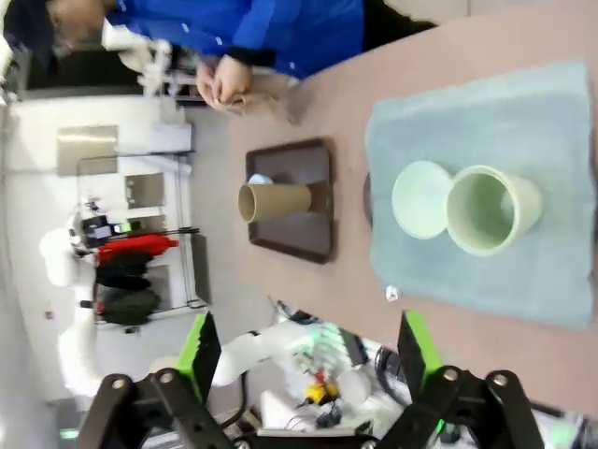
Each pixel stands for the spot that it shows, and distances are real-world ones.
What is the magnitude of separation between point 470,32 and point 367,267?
1.598 feet

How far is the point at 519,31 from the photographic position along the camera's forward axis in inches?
14.11

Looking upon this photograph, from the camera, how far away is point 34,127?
298.7 centimetres

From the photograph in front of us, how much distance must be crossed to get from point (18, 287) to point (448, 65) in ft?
14.883

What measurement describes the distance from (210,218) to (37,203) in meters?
2.169

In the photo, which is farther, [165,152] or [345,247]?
[165,152]

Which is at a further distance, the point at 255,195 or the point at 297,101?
the point at 297,101

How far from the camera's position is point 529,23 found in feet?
1.119

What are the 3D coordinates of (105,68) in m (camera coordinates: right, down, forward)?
(-2.478, -2.049, 3.406)

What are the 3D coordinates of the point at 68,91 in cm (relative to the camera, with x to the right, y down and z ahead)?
(-284.6, -171.4, 318.0)

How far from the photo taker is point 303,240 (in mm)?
852

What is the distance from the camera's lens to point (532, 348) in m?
0.409

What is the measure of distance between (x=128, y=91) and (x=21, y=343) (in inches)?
133.81

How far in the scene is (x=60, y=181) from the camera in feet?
10.710

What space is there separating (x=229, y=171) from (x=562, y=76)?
10.272 feet

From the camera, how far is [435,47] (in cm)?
48.2

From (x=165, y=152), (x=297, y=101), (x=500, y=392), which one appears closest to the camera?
(x=500, y=392)

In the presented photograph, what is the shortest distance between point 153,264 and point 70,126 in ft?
6.681

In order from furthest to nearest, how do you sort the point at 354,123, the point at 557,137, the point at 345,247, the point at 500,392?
the point at 345,247, the point at 354,123, the point at 557,137, the point at 500,392

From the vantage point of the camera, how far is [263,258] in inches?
40.93

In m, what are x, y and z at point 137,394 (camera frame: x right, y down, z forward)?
(-0.052, 0.052, 0.091)

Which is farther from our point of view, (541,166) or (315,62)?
(315,62)

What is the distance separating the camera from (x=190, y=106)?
3.524m
